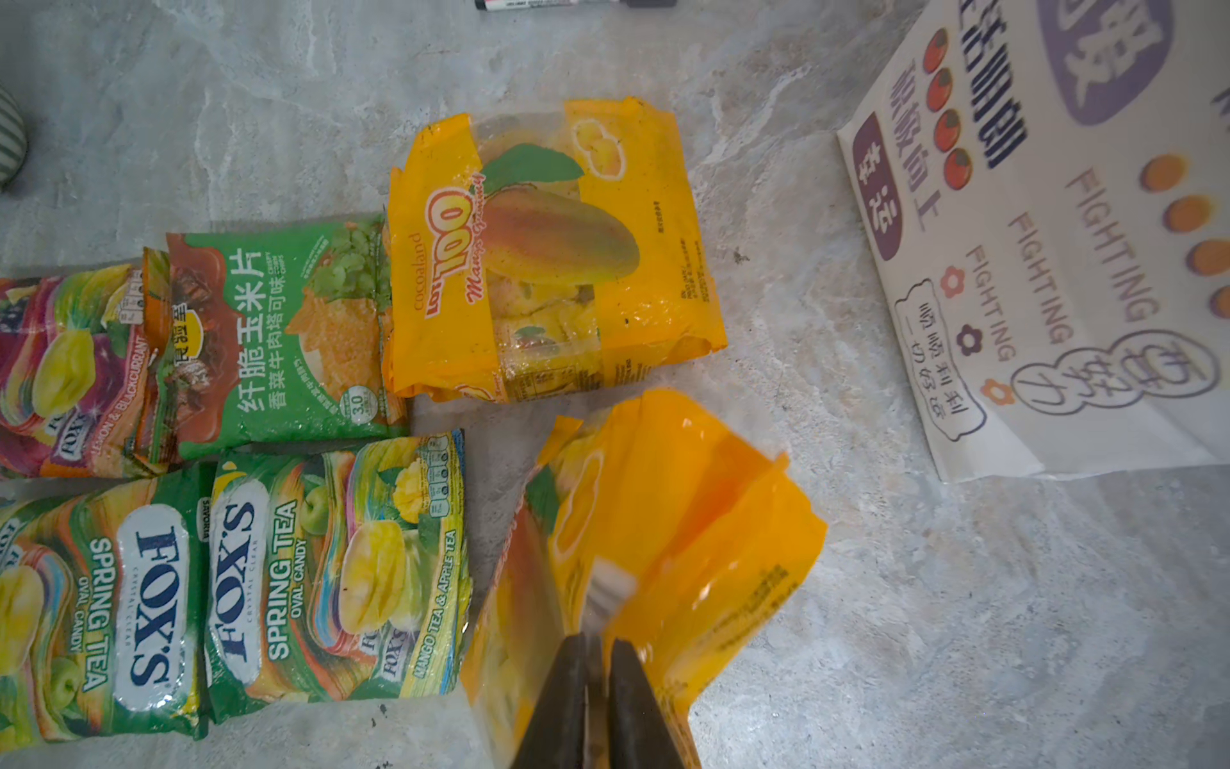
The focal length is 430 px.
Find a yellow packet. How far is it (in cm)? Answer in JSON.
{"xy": [553, 281], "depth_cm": 20.6}
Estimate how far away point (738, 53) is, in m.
0.286
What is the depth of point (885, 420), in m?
0.244
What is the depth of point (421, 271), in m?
0.224
